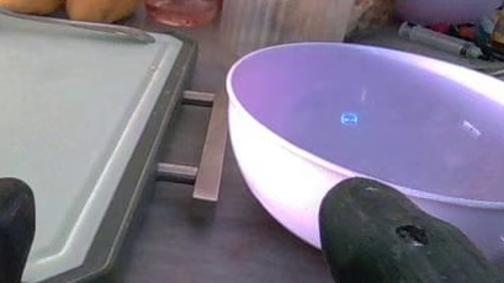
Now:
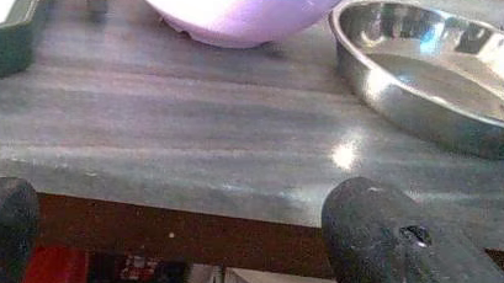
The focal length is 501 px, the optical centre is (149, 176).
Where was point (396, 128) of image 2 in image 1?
out of view
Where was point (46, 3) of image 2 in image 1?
[141, 209]
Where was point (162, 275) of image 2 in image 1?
out of view
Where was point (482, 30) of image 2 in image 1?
out of view
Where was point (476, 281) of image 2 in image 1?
on the gripper
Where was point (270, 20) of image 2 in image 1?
hidden
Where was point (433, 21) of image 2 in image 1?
out of view
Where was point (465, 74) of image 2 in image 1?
out of view
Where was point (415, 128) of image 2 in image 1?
out of view
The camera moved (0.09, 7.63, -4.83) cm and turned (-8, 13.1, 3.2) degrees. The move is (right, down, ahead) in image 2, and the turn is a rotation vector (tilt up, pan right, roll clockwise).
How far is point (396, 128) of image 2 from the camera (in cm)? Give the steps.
In image 1: out of view, so can't triangulate
Depth by eye ≈ 24.4 cm
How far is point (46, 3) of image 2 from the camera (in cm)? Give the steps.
In image 1: (141, 209)
Lens distortion: small
Corrected for the turn = (141, 209) rotated by (8, -13.1, -3.2) degrees = (24, 142)
Shift in y = 142 - 3 = 139 px
Pixels from centre = 142 - 176 = -34 px
Depth = (focal length * move down - pixels from centre * move ahead) / shift = (501 * 7.63 - (-34) * (-4.83)) / 139 = (3822.63 - 164.22) / 139 = 3658.41 / 139 = 26.3 cm
